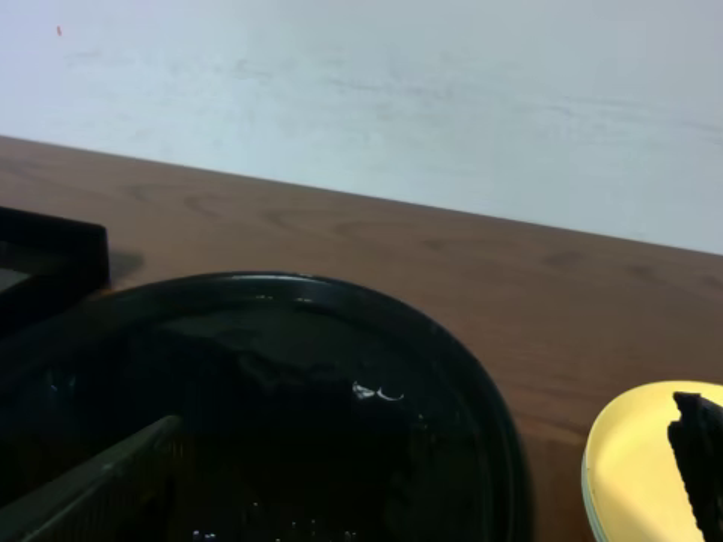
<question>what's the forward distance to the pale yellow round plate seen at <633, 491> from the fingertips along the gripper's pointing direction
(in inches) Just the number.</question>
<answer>5.2</answer>
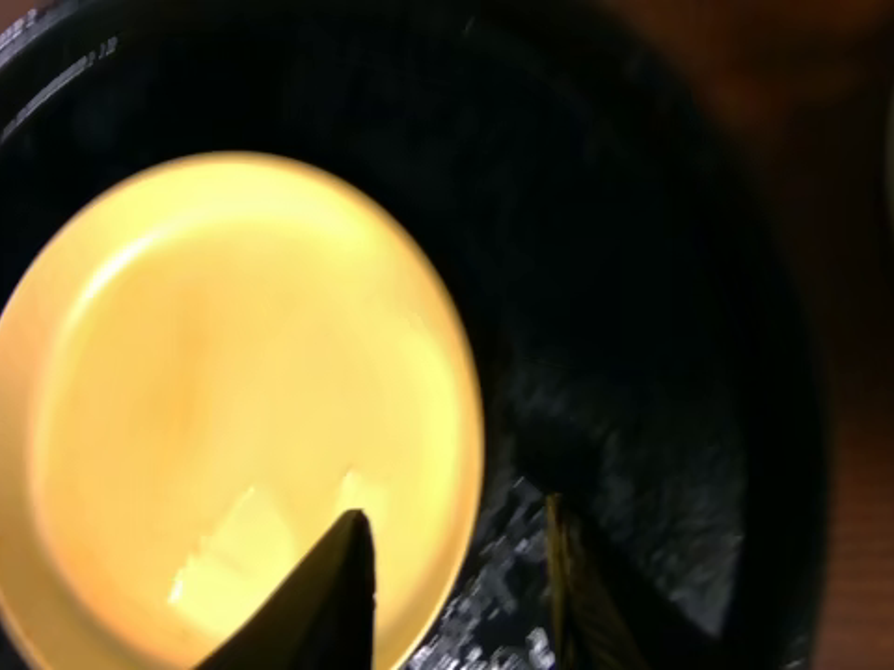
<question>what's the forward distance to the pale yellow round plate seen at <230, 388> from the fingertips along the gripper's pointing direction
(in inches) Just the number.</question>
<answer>4.4</answer>
